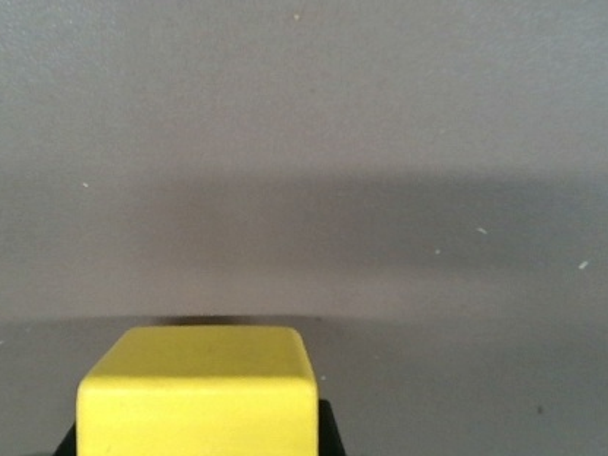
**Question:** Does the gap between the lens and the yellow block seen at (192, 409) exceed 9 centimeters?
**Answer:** Yes

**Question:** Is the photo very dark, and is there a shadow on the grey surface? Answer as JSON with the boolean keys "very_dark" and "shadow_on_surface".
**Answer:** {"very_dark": false, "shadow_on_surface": true}

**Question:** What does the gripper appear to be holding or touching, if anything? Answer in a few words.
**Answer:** Apparently a yellow block

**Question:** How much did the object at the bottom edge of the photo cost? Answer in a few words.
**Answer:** Can't tell from the photo

